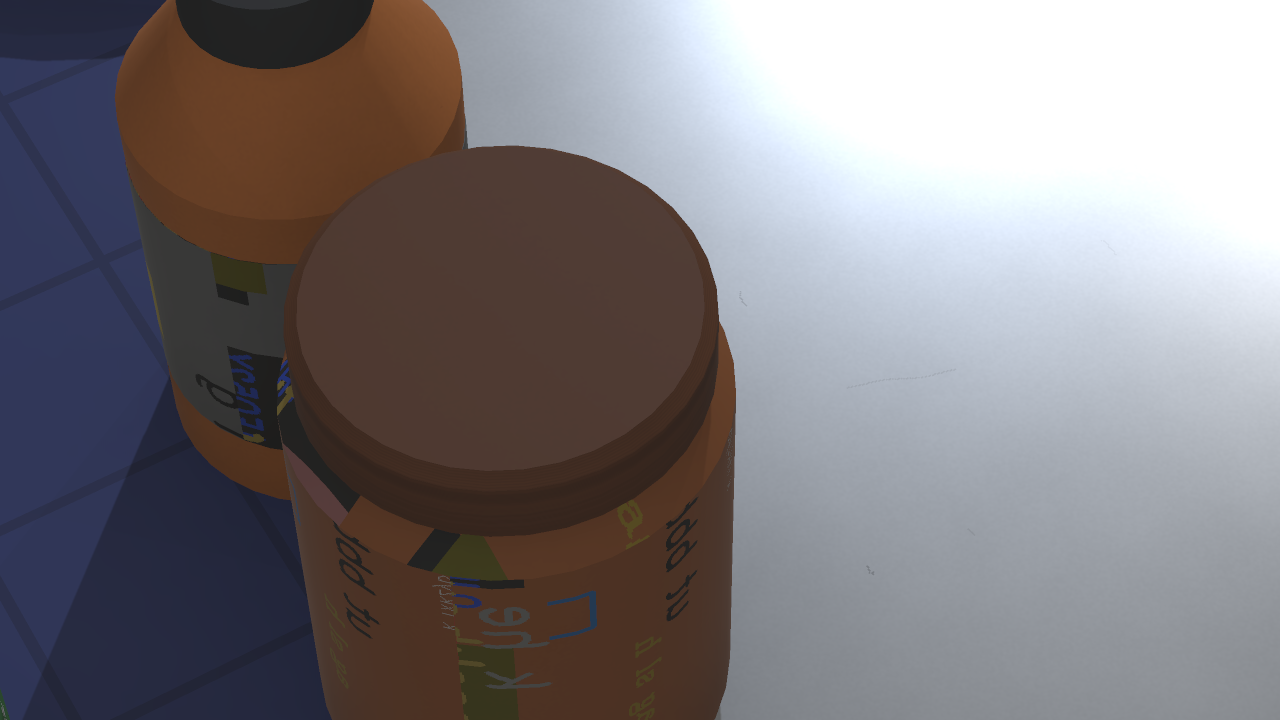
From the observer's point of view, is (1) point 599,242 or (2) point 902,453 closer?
(1) point 599,242

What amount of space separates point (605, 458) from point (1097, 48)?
0.209m

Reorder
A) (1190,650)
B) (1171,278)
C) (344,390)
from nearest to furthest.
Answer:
1. (344,390)
2. (1190,650)
3. (1171,278)

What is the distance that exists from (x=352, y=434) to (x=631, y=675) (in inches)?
2.57

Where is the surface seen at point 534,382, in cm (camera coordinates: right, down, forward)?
(-1.4, 0.3, 45.9)

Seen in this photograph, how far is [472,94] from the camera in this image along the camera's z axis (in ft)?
2.038

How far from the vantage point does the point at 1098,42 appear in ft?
2.059

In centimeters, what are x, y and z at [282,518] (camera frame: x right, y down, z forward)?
(-6.0, 2.7, 56.4)

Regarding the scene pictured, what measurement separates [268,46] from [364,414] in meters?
0.067

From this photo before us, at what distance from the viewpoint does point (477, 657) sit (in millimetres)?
480

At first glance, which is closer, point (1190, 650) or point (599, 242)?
point (599, 242)

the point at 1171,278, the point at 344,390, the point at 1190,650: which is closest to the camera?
the point at 344,390

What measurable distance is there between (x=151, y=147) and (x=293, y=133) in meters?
0.024

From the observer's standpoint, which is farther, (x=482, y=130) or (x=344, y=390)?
(x=482, y=130)

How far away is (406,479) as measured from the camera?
452 millimetres

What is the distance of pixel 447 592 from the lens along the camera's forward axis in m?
0.467

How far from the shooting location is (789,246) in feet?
1.965

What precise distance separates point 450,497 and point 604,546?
2.5 centimetres

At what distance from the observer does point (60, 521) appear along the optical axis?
0.564 meters

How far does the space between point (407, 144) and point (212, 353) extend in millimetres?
55

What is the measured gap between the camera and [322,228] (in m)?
0.477

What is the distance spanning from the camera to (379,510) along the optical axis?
466mm

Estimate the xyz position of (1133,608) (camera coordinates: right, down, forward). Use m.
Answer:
(0.082, 0.041, 0.553)
